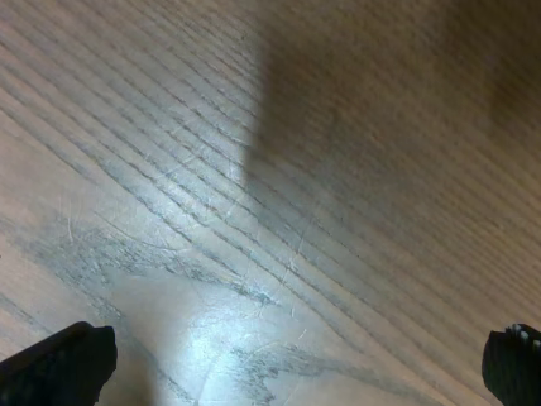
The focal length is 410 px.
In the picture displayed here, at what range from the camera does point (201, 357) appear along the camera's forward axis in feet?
0.62

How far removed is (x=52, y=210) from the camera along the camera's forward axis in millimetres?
174

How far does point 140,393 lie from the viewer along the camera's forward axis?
0.652 feet

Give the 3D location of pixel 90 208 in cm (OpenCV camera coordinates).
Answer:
(-7.3, 0.2, 17.2)

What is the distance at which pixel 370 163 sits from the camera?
0.507 feet

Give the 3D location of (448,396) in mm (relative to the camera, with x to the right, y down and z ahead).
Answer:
(82, 89, 182)

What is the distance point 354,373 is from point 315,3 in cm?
15.4

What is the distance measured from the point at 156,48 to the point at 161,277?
9.2 cm

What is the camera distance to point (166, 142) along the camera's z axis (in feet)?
0.53

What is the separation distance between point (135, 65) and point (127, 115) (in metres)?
0.02

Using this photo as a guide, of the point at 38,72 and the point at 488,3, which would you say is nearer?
the point at 488,3

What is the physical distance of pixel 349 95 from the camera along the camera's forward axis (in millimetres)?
148

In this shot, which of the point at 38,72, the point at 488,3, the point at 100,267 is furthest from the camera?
the point at 100,267

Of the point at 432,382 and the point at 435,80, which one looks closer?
the point at 435,80

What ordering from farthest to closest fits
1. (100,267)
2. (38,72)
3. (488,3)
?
(100,267)
(38,72)
(488,3)

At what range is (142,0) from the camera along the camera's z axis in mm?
146

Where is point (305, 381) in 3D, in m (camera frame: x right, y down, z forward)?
(0.016, 0.082, 0.187)

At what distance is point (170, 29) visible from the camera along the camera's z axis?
148mm

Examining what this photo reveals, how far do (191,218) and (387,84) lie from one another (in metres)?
0.09

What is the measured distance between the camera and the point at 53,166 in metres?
0.17

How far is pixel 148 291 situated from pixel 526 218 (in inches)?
6.25

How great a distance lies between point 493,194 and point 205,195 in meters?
0.11

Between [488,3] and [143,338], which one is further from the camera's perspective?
[143,338]
